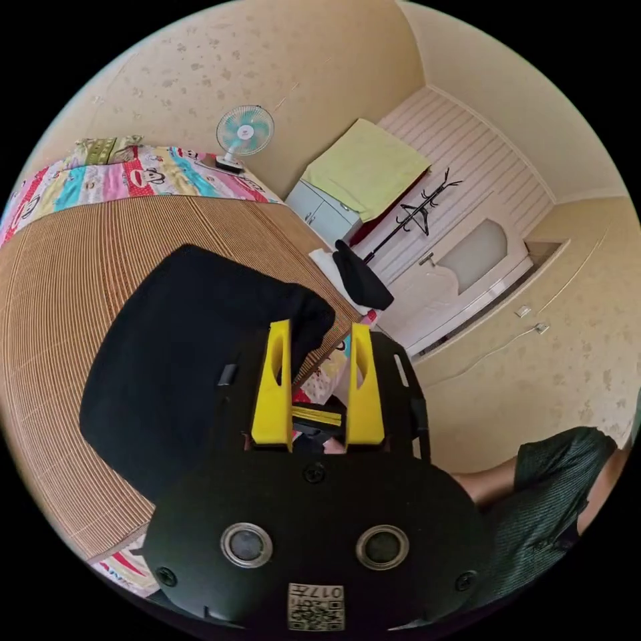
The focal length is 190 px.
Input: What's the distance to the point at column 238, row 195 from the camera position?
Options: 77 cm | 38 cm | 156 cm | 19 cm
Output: 77 cm
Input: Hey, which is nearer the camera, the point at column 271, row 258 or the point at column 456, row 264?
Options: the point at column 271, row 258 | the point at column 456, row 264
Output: the point at column 271, row 258
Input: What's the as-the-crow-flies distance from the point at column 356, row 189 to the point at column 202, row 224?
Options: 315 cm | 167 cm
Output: 167 cm
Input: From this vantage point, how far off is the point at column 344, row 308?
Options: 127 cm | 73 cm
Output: 73 cm
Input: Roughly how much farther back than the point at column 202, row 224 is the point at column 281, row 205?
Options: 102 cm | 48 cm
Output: 48 cm
